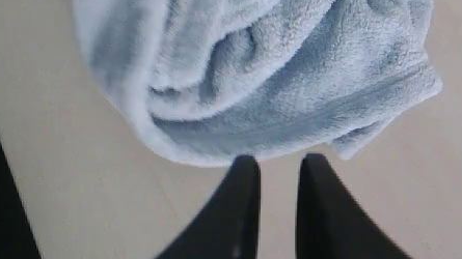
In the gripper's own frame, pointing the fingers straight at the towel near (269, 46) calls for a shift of 1 cm to the left and 3 cm down.
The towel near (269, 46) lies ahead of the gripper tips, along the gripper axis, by 18 cm.
